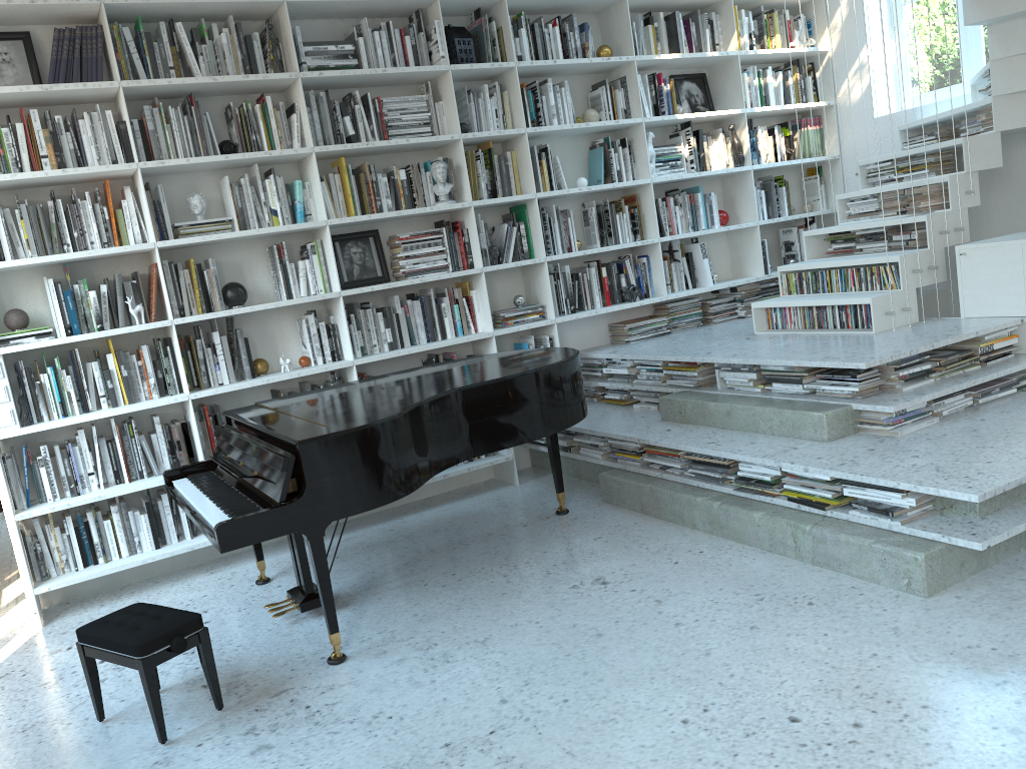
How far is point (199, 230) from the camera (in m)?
4.456
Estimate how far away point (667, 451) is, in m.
4.273
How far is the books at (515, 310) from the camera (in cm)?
528.7
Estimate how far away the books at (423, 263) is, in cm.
503.8
